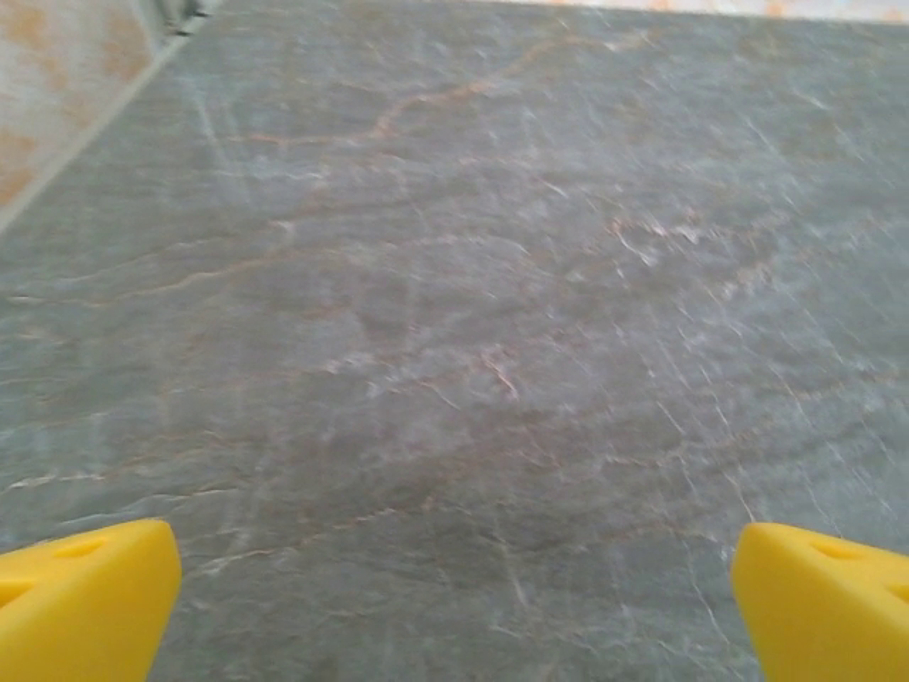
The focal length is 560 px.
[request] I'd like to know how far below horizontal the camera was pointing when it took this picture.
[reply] 53°.
